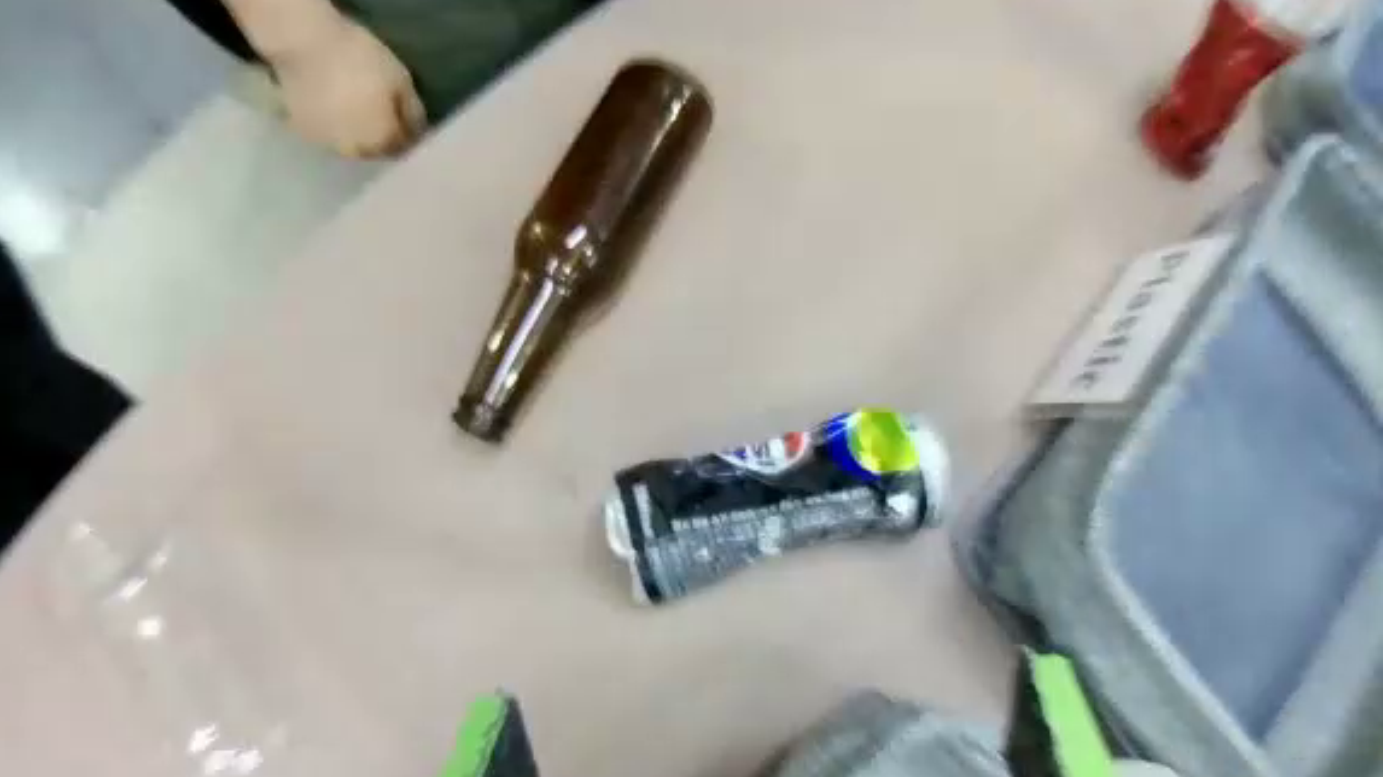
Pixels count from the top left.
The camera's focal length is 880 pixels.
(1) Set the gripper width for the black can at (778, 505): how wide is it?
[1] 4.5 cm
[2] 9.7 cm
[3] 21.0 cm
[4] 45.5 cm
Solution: 1
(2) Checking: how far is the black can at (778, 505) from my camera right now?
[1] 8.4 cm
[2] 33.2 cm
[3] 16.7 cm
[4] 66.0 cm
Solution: 2
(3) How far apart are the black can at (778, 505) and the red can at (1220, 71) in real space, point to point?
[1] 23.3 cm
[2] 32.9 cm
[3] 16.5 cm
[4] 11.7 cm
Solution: 2
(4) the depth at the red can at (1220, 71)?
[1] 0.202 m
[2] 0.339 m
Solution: 2
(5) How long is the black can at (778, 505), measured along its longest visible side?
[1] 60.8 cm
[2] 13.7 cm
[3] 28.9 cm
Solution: 2
